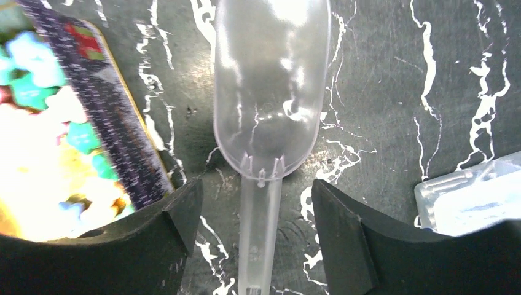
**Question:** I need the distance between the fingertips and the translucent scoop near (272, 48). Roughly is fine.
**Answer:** 9 cm

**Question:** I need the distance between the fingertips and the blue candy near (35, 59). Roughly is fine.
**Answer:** 15 cm

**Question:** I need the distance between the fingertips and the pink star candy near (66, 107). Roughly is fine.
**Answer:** 13 cm

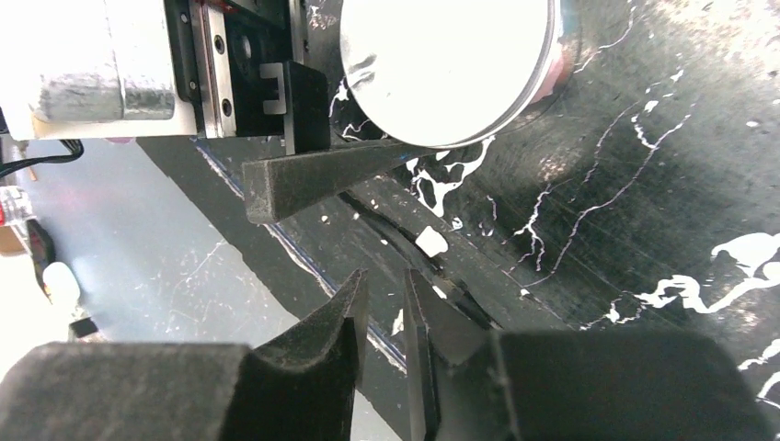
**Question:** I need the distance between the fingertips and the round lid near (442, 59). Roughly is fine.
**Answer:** 8 cm

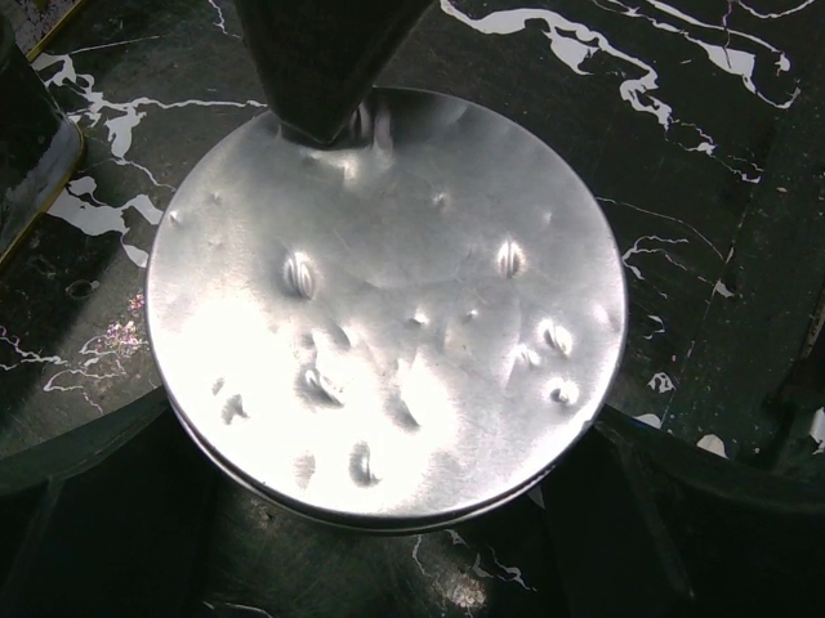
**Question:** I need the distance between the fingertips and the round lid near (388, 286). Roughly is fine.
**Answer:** 6 cm

